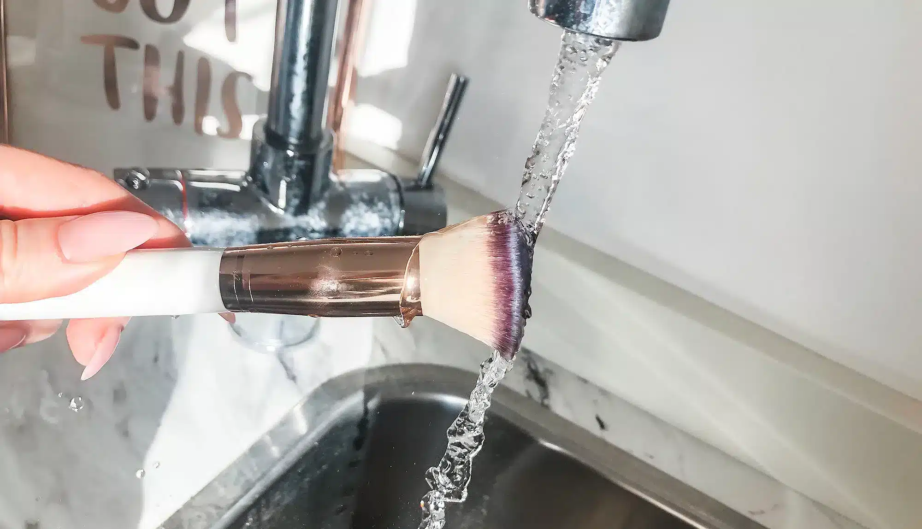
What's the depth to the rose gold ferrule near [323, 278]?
0.16 m
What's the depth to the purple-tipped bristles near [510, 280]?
0.16 m
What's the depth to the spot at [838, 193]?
0.23 m
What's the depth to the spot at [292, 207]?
0.23 m
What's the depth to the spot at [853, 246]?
0.23 m
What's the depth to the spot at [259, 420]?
0.24 m
